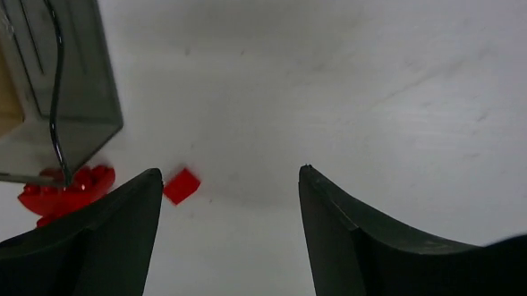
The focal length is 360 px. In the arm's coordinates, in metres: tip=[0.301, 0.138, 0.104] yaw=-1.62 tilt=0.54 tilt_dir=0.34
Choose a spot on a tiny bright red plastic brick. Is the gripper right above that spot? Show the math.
Tiny bright red plastic brick: at (183, 184)
Where the gripper would land: (260, 116)
Gap right in the picture ≈ -0.054 m
Gap up in the picture ≈ -0.055 m
Picture right, in the arm's axes = (cos(yaw), sin(yaw)) = (cos(-1.62), sin(-1.62)) = (-0.049, -0.999)
Picture up, in the arm's axes = (-sin(yaw), cos(yaw)) = (0.999, -0.049)
Move = gap right · picture right + gap up · picture up = -0.054 · (-0.049, -0.999) + (-0.055) · (0.999, -0.049) = (-0.052, 0.057) m
Target = tip + move = (0.301, 0.138) + (-0.052, 0.057) = (0.249, 0.195) m
Length of the move = √((-0.052)² + 0.057²) = 0.077 m
Lined up (within 0.02 m)? 0.077 ≥ 0.02, so no
